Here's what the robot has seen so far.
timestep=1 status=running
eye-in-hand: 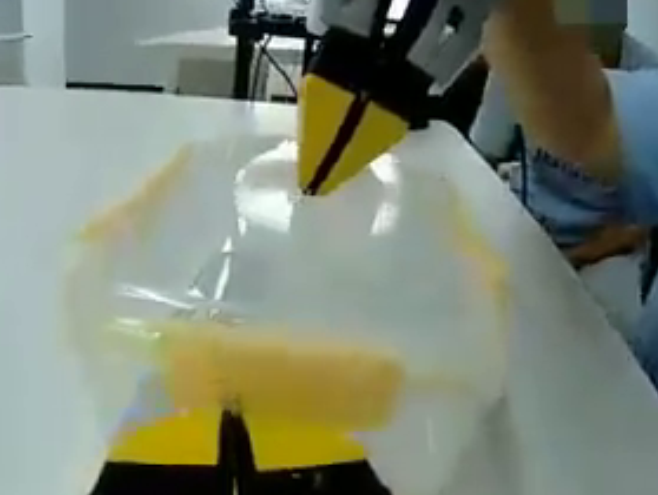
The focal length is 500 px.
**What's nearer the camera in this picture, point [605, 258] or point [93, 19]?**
Point [605, 258]

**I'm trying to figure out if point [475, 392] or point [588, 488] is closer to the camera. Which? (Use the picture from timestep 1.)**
Point [588, 488]

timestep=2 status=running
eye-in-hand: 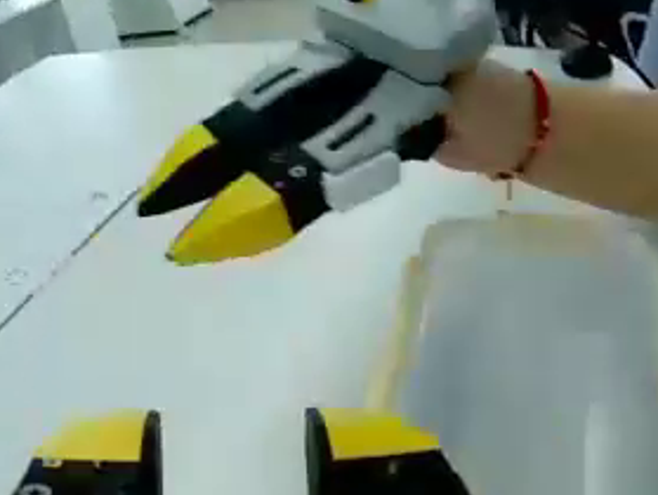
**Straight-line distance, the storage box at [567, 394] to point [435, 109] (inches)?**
7.2 inches

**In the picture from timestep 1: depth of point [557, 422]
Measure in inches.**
8.3 inches

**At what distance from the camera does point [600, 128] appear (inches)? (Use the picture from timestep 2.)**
9.5 inches

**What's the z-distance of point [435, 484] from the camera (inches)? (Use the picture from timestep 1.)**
7.0 inches

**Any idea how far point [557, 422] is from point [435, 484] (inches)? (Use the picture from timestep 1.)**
3.0 inches

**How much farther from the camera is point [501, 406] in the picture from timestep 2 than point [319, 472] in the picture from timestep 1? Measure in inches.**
6.9 inches

